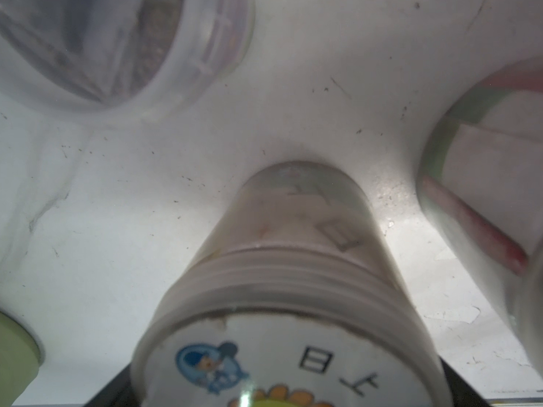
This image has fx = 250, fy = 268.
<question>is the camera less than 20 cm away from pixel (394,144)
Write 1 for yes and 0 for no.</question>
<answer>1</answer>
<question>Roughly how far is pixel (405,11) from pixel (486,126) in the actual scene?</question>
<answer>Close to 51 mm.</answer>
